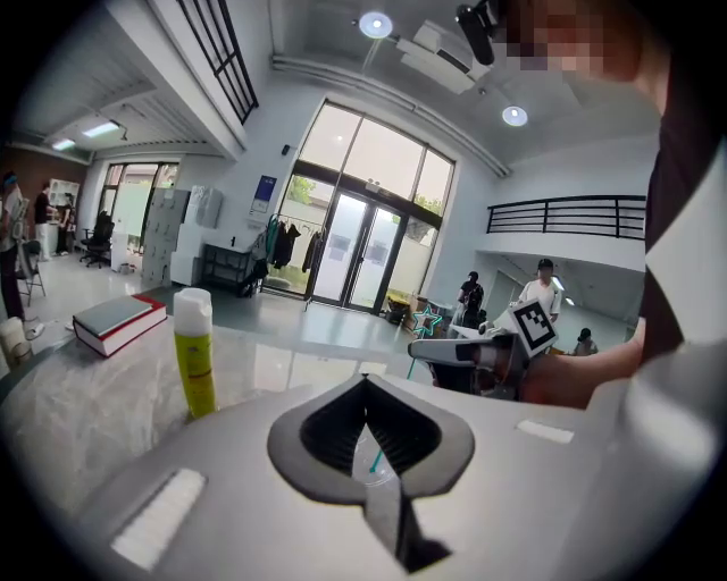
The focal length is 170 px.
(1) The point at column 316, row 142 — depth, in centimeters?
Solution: 281.6 cm.
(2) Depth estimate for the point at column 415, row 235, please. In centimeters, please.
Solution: 372.4 cm.
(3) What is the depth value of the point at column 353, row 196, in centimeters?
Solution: 323.0 cm.
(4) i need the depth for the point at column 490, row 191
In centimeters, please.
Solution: 365.6 cm.
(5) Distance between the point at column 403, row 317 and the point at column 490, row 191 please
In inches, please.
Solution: 164.3 in.
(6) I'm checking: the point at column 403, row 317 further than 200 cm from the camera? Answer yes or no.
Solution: Yes.
